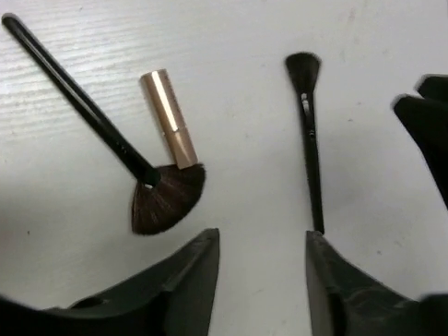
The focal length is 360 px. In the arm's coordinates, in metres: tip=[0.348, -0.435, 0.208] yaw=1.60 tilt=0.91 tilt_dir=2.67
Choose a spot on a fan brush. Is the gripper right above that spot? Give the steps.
Fan brush: pixel (166, 198)
Going straight down, the gripper lands at: (158, 195)
Error right in the picture ≈ 0.007 m
Error up in the picture ≈ -0.004 m
Picture right, in the arm's axes = (cos(yaw), sin(yaw)) = (cos(1.60), sin(1.60)) = (-0.029, 1.000)
Picture up, in the arm's axes = (-sin(yaw), cos(yaw)) = (-1.000, -0.029)
Move = error right × picture right + error up × picture up = 0.007 × (-0.029, 1.000) + (-0.004) × (-1.000, -0.029) = (0.004, 0.007) m
Target = tip + move = (0.348, -0.435) + (0.004, 0.007) = (0.352, -0.428) m
Length of the move = √(0.004² + 0.007²) = 0.008 m
Lined up (within 0.02 m)? 0.008 < 0.02, so yes
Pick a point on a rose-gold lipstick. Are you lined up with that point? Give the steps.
Rose-gold lipstick: pixel (169, 119)
Going straight down, the gripper lands at: (158, 195)
Error right in the picture ≈ 0.010 m
Error up in the picture ≈ 0.061 m
Picture right, in the arm's axes = (cos(yaw), sin(yaw)) = (cos(1.60), sin(1.60)) = (-0.029, 1.000)
Picture up, in the arm's axes = (-sin(yaw), cos(yaw)) = (-1.000, -0.029)
Move = error right × picture right + error up × picture up = 0.010 × (-0.029, 1.000) + 0.061 × (-1.000, -0.029) = (-0.061, 0.008) m
Target = tip + move = (0.348, -0.435) + (-0.061, 0.008) = (0.287, -0.427) m
Length of the move = √((-0.061)² + 0.008²) = 0.062 m
Lined up (within 0.02 m)? 0.062 ≥ 0.02, so no
